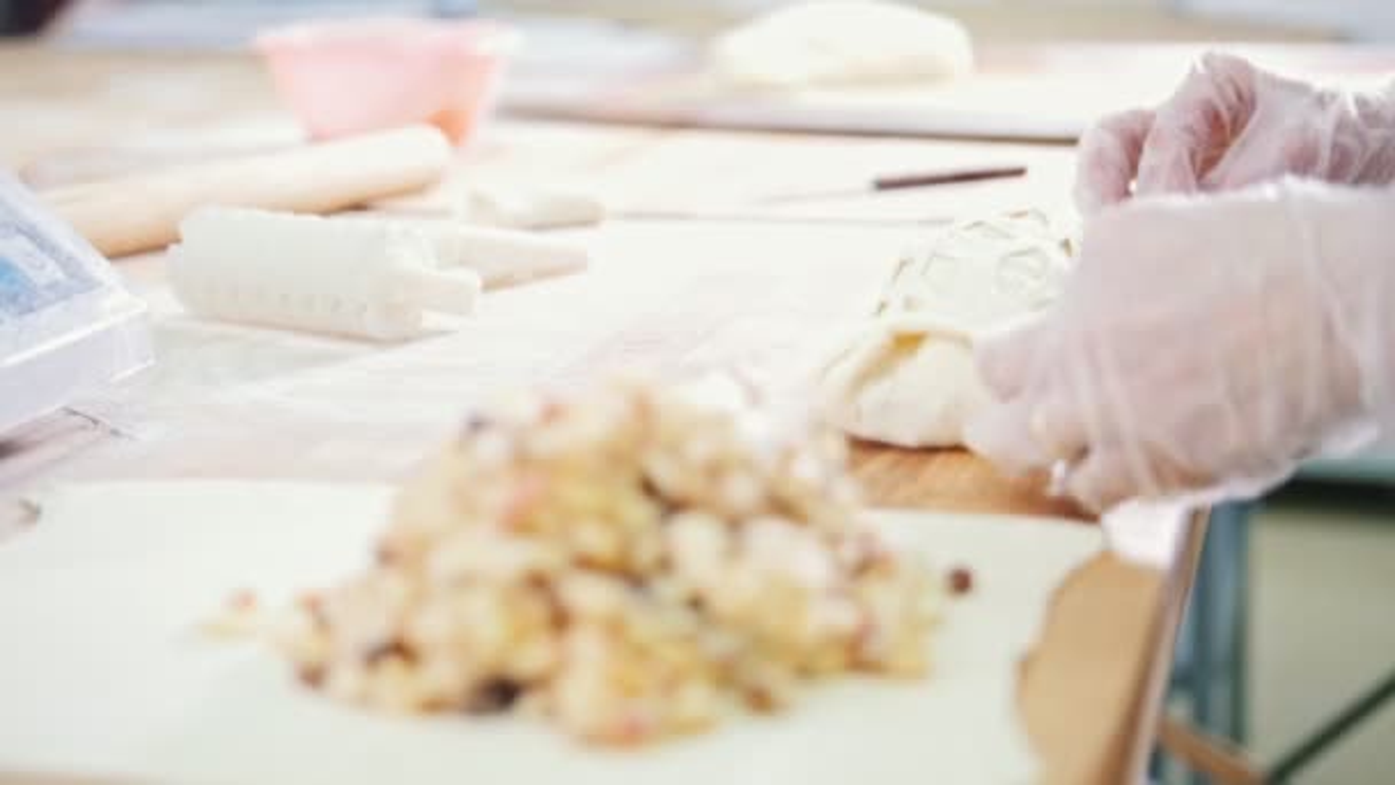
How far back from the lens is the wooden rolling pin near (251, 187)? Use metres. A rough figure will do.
2.3
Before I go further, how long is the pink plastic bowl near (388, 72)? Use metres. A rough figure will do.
0.2
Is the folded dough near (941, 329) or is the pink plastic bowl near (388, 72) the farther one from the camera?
pink plastic bowl
